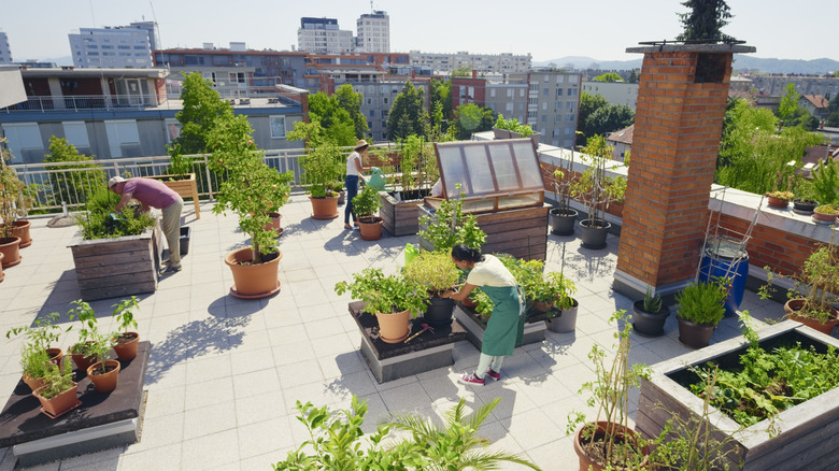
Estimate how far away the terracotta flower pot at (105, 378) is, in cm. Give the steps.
Edge pixels: (107, 359), (107, 392)
Actual span ≈ 28.4 cm
Span in pixels = 392 - 359 = 33 px
Focal length ≈ 470 px
Depth = focal length * actual span / span in pixels = 470 * 28.4 / 33 = 404.5 cm
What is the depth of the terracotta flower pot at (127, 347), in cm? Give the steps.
Edge pixels: (126, 332), (126, 362)
Actual span ≈ 28.5 cm
Span in pixels = 362 - 332 = 30 px
Depth = focal length * actual span / span in pixels = 470 * 28.5 / 30 = 446.5 cm
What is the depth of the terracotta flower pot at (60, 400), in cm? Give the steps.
Edge pixels: (33, 394), (77, 387)
Actual span ≈ 36.0 cm
Span in pixels = sqrt((77 - 33)^2 + (394 - 387)^2) = 45 px
Depth = focal length * actual span / span in pixels = 470 * 36.0 / 45 = 376.0 cm
